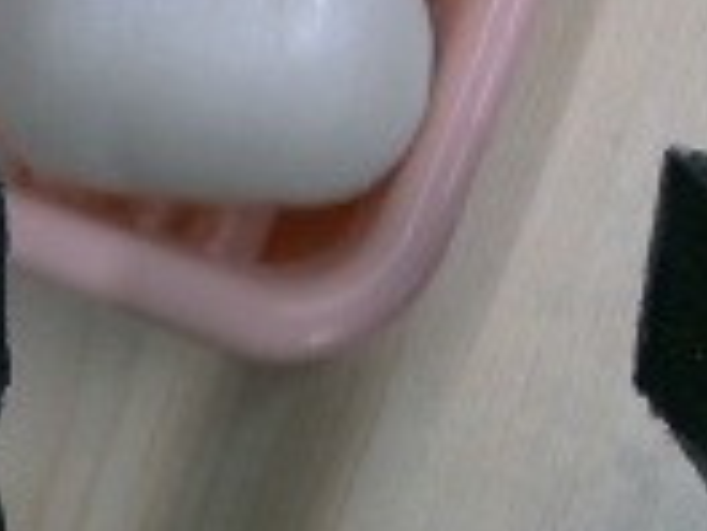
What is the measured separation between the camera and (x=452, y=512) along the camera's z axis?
0.533ft

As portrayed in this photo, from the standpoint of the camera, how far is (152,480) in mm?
159

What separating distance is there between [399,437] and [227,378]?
24 millimetres

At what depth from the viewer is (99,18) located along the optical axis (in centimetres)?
11.3

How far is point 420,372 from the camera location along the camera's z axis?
162 mm

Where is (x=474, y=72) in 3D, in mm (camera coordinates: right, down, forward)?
(13, -22, 130)

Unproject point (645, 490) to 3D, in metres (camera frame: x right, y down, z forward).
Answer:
(0.038, 0.030, 0.165)

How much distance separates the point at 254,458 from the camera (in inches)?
6.31

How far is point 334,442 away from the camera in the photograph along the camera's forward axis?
0.529 ft

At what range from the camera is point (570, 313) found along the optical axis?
0.164 meters

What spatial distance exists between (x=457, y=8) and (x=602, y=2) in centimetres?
4.0

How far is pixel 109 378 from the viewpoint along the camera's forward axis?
0.159 metres

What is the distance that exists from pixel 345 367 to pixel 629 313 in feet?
0.129

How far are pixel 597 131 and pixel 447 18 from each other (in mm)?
39

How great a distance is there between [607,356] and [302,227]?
53mm

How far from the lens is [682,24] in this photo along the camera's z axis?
166 millimetres

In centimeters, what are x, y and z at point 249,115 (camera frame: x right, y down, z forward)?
(-1.1, -1.5, 11.6)
